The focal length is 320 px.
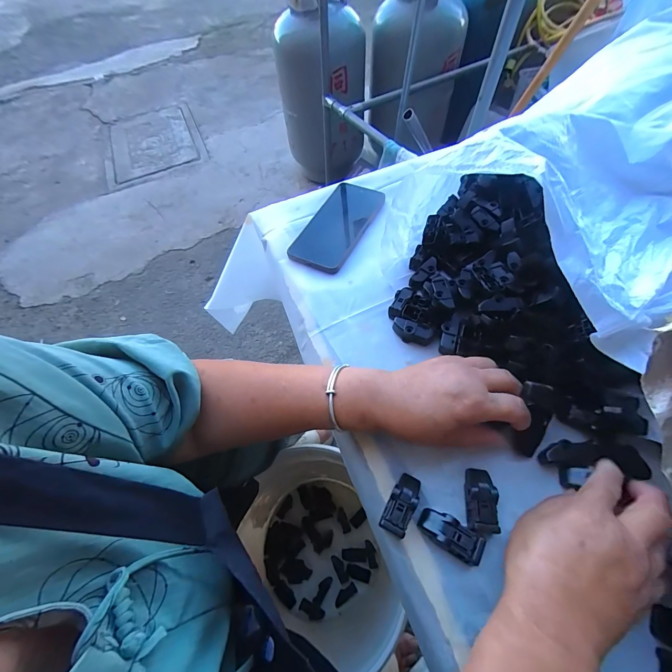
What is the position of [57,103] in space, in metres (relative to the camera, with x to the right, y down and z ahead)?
(-1.543, -1.287, 1.790)

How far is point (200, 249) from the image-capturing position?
1231 millimetres

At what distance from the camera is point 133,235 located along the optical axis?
1269 millimetres

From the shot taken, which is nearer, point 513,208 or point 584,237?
point 584,237

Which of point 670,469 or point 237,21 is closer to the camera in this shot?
point 670,469

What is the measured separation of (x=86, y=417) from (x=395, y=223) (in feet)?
1.124

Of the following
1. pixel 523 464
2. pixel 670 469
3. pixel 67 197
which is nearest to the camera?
pixel 670 469

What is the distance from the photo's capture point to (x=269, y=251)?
1.551ft

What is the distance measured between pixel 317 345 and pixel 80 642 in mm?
276

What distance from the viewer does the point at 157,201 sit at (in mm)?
1327

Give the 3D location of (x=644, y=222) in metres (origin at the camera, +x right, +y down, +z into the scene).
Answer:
(0.272, -0.100, 0.284)

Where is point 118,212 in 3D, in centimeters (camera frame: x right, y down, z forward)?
(-86.8, -49.4, 129.1)

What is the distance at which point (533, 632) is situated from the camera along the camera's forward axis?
0.201 metres

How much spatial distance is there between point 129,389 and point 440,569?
0.286 meters

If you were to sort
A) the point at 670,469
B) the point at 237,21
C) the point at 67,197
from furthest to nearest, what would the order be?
the point at 237,21 → the point at 67,197 → the point at 670,469

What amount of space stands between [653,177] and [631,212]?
0.037m

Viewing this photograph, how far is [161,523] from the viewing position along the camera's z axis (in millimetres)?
199

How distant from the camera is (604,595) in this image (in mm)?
204

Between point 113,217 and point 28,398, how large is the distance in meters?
1.393

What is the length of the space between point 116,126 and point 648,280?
2.202 meters

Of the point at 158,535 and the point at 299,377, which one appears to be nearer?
the point at 158,535

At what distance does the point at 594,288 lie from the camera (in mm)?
240

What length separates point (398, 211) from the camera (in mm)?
363
